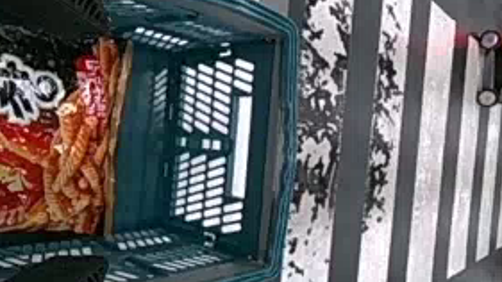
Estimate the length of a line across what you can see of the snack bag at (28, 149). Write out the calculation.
Real span ≈ 14.4 cm
Edge pixels: (27, 31), (30, 231)
Span in pixels = √((30 - 27)² + (231 - 31)²) = 200 px
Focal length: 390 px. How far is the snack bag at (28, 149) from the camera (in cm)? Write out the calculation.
Depth = focal length · real span / span in pixels = 390 · 14.4 / 200 = 28.1 cm
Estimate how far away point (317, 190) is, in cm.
193.6
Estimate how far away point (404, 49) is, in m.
2.555
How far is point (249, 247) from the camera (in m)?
0.323
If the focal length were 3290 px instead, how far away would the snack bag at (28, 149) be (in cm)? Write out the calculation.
Depth = focal length · real span / span in pixels = 3290 · 14.4 / 200 = 236.9 cm
